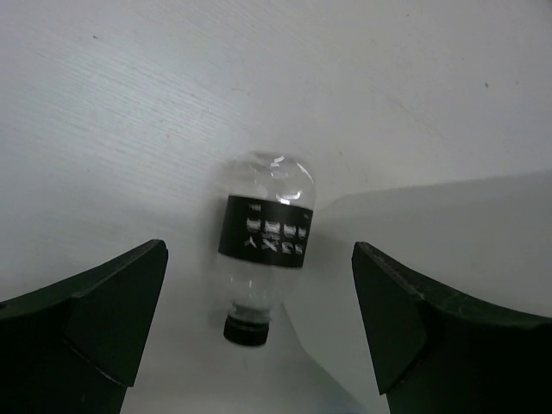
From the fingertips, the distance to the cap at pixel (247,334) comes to 11.5 centimeters.
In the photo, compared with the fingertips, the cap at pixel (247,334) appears lower.
